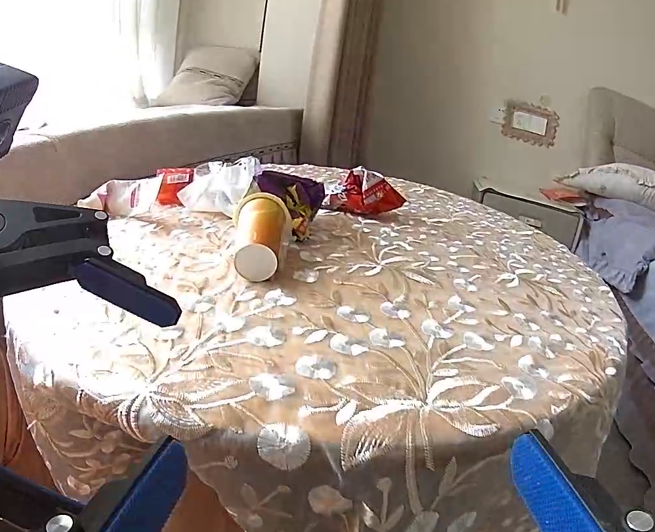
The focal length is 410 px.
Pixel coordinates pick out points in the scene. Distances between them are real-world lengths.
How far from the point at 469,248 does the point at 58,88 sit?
1439 millimetres

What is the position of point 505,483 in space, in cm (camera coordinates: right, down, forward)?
(10.6, 12.6, 19.7)

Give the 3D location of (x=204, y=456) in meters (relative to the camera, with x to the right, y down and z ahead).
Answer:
(-0.060, 0.089, 0.171)

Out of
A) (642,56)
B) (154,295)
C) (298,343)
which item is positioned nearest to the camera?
(154,295)

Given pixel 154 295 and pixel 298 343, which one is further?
pixel 298 343

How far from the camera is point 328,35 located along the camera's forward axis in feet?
4.174

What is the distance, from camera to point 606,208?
134.1cm

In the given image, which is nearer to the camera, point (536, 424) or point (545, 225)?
point (536, 424)

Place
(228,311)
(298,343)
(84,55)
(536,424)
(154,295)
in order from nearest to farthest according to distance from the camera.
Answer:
1. (154,295)
2. (536,424)
3. (298,343)
4. (228,311)
5. (84,55)

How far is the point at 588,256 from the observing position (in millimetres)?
1327

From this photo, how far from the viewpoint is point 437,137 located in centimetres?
185.5

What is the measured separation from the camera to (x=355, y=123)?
1.686 meters

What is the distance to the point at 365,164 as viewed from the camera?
1986mm

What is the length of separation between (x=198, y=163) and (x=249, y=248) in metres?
0.679

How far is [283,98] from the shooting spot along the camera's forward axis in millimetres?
1562

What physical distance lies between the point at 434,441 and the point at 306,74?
5.193 ft

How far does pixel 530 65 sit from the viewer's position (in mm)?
1593

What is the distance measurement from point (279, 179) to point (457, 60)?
1.696 m

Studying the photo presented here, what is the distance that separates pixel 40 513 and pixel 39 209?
14.0 centimetres

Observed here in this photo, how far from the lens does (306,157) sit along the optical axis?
4.775 feet

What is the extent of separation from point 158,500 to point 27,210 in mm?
154

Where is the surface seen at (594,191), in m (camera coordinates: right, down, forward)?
(1.100, -0.357, 1.404)

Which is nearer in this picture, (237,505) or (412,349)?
(237,505)
